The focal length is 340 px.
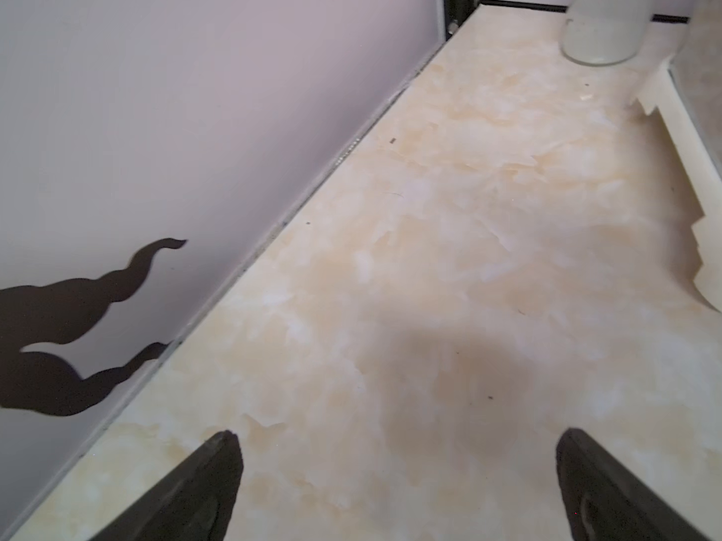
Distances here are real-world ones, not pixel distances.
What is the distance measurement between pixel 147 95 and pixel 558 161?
285 millimetres

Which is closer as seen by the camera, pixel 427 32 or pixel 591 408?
pixel 591 408

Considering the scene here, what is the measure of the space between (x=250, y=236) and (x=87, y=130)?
13.1cm

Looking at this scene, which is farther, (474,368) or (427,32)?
(427,32)

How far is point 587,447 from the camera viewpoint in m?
0.08

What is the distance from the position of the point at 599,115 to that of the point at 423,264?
0.18m

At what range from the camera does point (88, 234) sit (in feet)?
0.79

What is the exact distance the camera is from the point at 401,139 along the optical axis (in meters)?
0.29

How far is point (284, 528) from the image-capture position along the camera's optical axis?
167 millimetres

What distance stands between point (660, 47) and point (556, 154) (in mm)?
148

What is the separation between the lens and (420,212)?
9.43 inches

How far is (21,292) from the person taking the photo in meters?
0.23

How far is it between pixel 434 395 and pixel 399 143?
7.72 inches

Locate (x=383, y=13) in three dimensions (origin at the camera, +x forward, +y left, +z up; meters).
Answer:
(0.353, -0.026, 0.257)

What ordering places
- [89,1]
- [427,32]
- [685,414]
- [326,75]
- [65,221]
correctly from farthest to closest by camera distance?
[427,32]
[326,75]
[65,221]
[89,1]
[685,414]

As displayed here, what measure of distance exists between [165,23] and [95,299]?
18.2 cm

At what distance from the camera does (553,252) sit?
195 millimetres

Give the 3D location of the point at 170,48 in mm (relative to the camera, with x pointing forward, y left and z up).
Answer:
(234, 126, 139)

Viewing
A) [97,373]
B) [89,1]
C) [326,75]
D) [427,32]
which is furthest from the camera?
[427,32]

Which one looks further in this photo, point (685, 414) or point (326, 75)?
point (326, 75)

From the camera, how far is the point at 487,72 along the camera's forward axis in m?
0.30

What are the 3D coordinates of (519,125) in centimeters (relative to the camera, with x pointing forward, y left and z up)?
(25.5, -12.8, 10.9)

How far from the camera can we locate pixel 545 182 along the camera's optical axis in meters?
0.22
